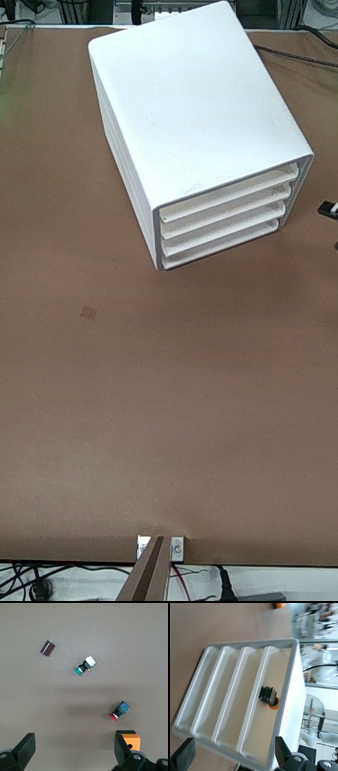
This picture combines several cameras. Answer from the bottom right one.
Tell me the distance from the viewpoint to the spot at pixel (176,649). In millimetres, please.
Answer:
about 343 mm
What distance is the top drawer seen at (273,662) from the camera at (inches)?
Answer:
about 14 in
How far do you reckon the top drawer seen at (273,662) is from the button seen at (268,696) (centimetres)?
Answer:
about 9 cm
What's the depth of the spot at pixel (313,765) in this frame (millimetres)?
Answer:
about 106 mm
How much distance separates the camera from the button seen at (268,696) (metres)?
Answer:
about 0.32 m
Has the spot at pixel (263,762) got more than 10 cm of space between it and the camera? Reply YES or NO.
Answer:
YES
